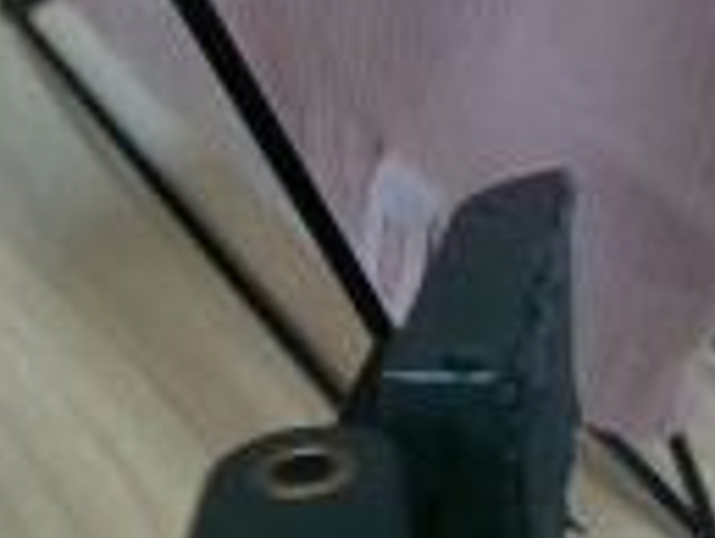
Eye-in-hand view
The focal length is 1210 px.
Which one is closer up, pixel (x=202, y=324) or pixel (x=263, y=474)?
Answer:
Pixel (x=263, y=474)
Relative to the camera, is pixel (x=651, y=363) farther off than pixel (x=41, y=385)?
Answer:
No
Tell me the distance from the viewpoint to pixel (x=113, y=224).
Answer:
About 26.1cm
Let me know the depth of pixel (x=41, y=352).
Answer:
About 25.1cm
